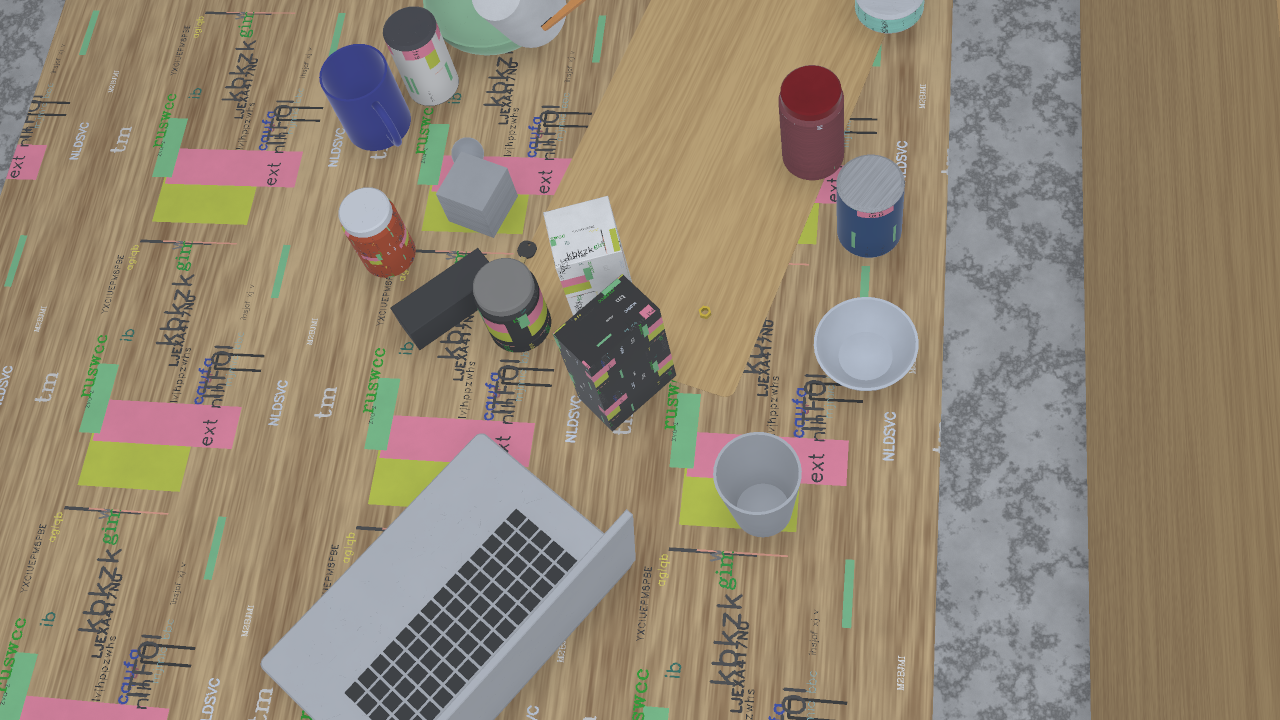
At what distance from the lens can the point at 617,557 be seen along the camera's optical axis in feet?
4.78

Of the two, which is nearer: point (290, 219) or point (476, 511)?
point (476, 511)

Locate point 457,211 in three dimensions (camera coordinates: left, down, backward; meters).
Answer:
(0.216, -0.176, -1.743)

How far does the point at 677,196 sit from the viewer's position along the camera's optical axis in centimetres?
175.6

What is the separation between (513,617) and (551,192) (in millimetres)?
529

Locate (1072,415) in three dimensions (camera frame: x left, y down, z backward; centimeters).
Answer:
(-66.6, 8.5, -226.5)

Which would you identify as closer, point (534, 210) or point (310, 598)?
point (310, 598)

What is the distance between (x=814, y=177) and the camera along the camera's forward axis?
172.9 centimetres

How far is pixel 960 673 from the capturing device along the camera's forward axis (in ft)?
6.96

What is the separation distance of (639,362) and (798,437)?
7.78 inches

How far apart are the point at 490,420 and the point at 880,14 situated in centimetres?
68.3

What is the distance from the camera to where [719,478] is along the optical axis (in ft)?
4.91

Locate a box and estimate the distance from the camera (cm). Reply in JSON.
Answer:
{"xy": [616, 352], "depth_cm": 150.5}

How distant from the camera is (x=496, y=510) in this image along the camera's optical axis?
160.4cm

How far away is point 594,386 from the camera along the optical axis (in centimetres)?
152.9

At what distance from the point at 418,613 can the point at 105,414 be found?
47.4cm

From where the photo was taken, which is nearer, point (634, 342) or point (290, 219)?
point (634, 342)

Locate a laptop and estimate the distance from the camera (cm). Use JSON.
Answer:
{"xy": [453, 599], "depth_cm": 156.7}

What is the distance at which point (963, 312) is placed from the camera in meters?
2.36
